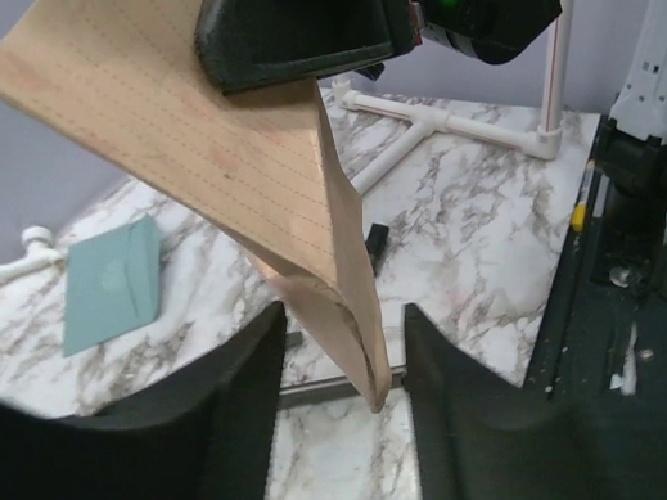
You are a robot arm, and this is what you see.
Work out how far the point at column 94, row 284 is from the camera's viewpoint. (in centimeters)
69.8

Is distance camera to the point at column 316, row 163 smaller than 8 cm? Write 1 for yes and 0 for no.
0

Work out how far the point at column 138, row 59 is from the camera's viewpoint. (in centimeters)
9.8

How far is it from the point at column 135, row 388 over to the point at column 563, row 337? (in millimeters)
460

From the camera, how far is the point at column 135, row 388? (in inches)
22.2

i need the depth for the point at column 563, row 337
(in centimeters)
50.0

